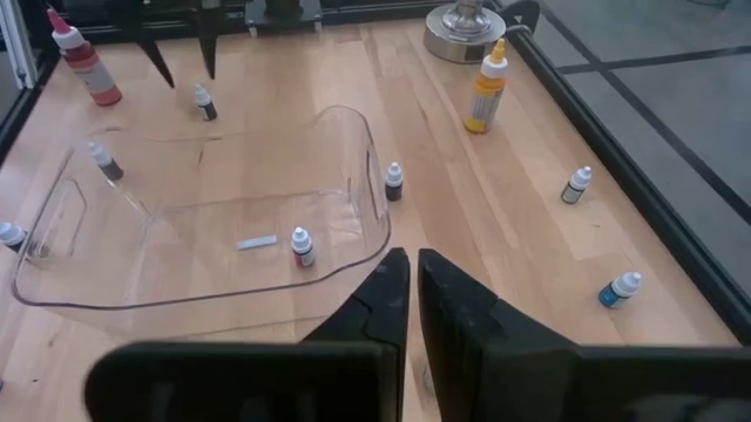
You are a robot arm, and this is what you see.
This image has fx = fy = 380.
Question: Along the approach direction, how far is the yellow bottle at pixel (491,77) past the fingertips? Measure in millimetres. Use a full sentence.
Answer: The approach-axis offset between the TCP and the yellow bottle at pixel (491,77) is 357 millimetres.

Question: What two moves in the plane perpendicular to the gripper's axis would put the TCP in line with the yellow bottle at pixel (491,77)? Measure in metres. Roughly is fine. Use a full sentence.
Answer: The alignment correction needed for the yellow bottle at pixel (491,77) in the gripper frame is 0.12 metres to the right and 0.05 metres up.

